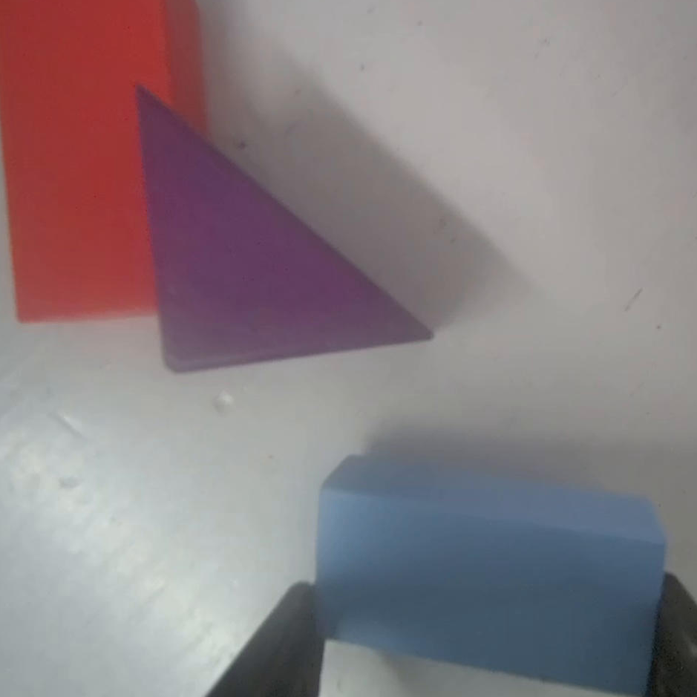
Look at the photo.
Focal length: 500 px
A crop window is centered on the red block near (95, 25). To re-center it on the purple triangle, which way should it slide, left or right?

Right.

If the centre marker had to be moved to sit on the light blue block near (476, 569), should the marker go right or left?

Right.

Going sideways from the left border of the picture to the purple triangle, would the path cross the light blue block near (476, 569)'s horizontal position?

No.

Ranking the objects by how close they appear to the image's bottom edge, closest first, does the light blue block near (476, 569) rank above the purple triangle?

Yes.

Viewed in portrait after an anticlockwise quarter-turn, does the red block near (95, 25) lie toward the bottom or top?

Bottom.

